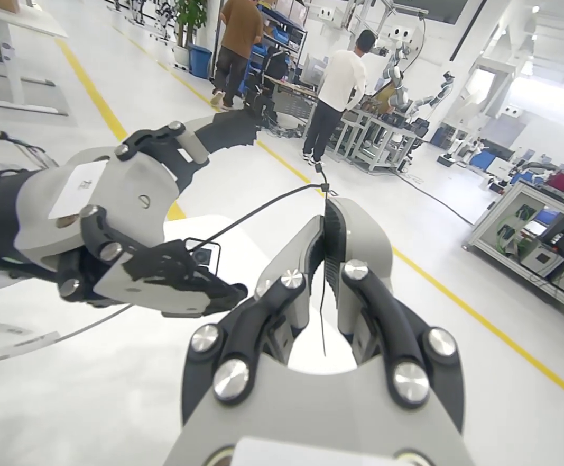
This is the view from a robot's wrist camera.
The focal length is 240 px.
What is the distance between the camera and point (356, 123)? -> 133.7 in
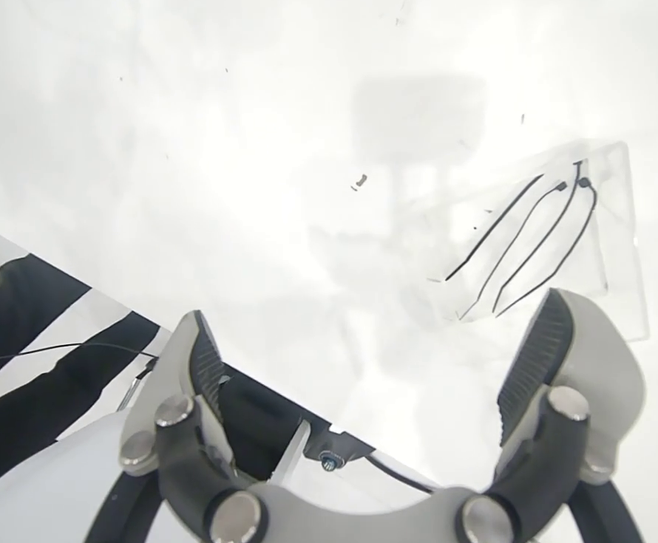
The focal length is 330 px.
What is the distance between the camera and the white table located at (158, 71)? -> 8.6 in
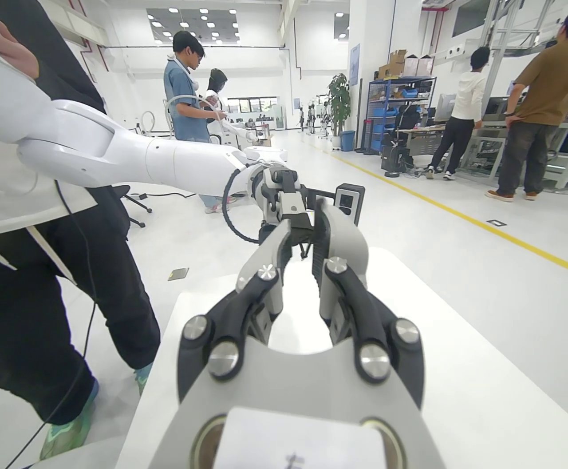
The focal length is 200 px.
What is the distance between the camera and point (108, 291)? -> 24.5 in
